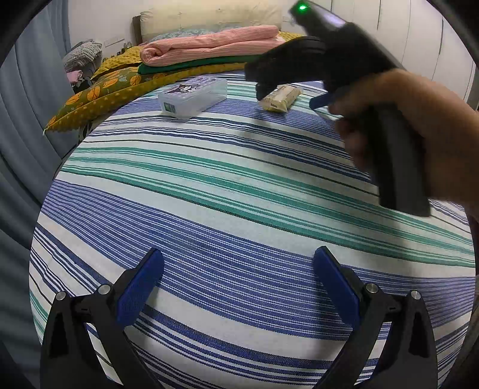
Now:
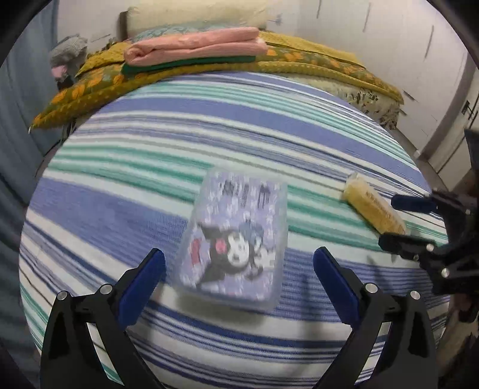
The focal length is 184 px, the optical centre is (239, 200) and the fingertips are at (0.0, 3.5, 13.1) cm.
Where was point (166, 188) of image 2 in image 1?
[174, 190]
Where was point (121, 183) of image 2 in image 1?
[129, 186]
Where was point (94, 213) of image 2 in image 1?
[101, 216]
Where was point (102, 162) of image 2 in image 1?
[114, 164]
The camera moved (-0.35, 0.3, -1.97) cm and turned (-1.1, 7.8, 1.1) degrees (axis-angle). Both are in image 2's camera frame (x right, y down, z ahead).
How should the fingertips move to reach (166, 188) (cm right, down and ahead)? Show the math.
In image 1: (174, 190)
Lens distortion: too large to triangulate
Depth ≈ 15.6 cm
Right of the camera ≈ -6.5 cm
Down from the camera ≈ -1.0 cm
From the fingertips = (right, down, depth) - fingertips = (-6.5, -1.0, 15.6) - (0.0, 3.5, 13.1) = (-6.5, -4.5, 2.5) cm
Would the fingertips close on that exact spot? no
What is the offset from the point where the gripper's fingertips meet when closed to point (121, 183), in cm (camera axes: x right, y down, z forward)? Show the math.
In image 1: (129, 186)
Lens distortion: too large to triangulate
Depth ≈ 15.4 cm
Right of the camera ≈ -11.6 cm
Down from the camera ≈ -1.6 cm
From the fingertips = (right, down, depth) - fingertips = (-11.6, -1.6, 15.4) - (0.0, 3.5, 13.1) = (-11.6, -5.1, 2.3) cm
Would the fingertips close on that exact spot? no
